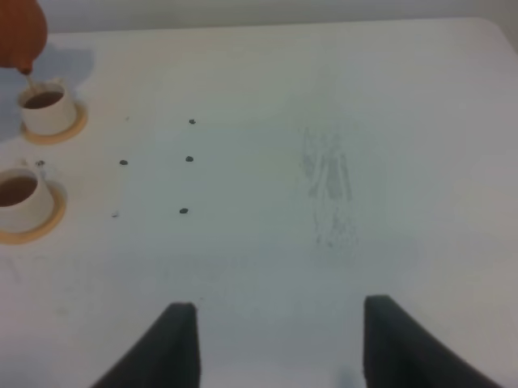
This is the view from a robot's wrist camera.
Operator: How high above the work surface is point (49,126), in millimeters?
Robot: 16 millimeters
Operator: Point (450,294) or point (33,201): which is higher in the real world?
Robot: Point (33,201)
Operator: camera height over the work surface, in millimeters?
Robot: 334 millimeters
